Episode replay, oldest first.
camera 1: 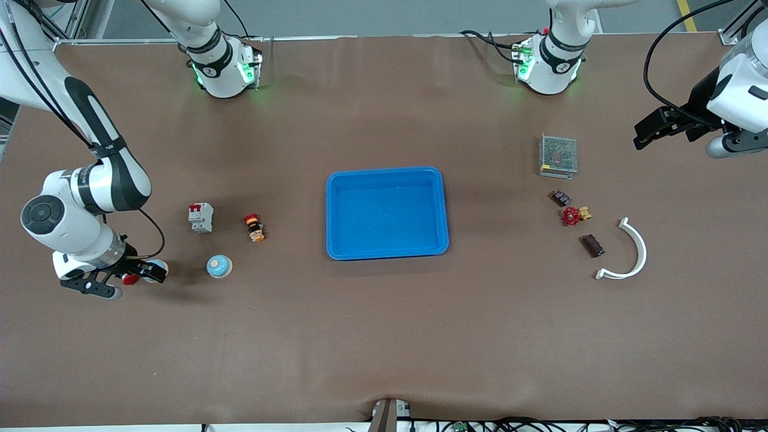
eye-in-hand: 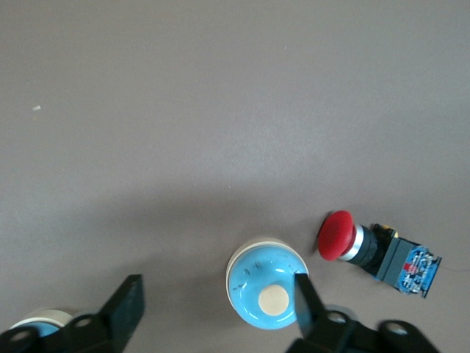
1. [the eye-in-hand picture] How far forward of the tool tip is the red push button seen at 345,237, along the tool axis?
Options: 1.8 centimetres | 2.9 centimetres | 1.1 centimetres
2.9 centimetres
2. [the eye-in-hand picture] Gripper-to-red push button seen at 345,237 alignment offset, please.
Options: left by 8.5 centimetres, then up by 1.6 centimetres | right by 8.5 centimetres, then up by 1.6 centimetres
right by 8.5 centimetres, then up by 1.6 centimetres
